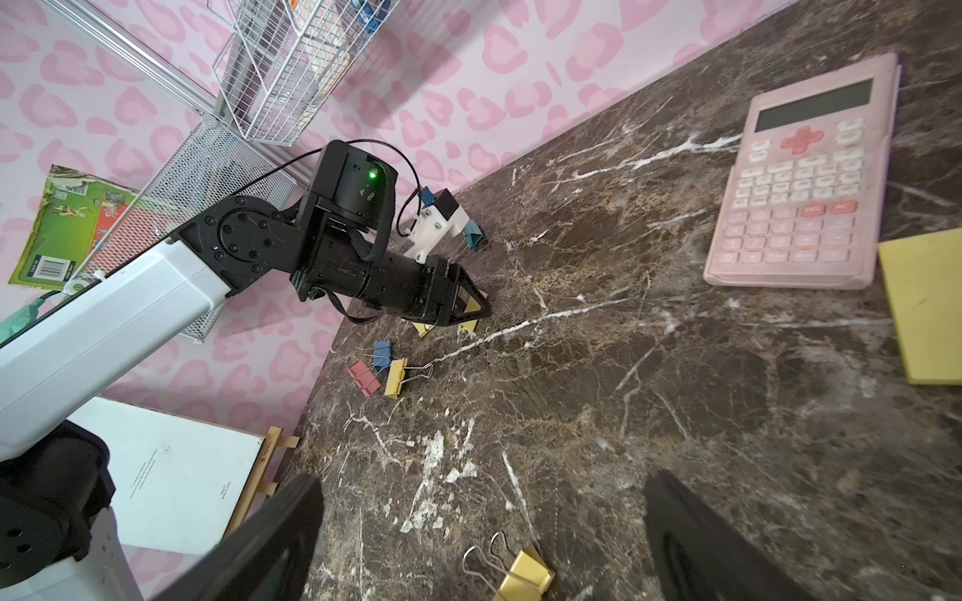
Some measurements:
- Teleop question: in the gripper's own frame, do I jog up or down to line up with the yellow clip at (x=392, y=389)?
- down
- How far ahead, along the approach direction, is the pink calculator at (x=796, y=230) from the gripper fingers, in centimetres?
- 15.3 cm
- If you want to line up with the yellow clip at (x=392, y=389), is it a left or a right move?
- left
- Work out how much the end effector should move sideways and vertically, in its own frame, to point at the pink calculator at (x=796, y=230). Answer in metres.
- right 0.205 m and up 0.029 m
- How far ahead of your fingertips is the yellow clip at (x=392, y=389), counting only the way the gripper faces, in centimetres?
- 30.9 cm
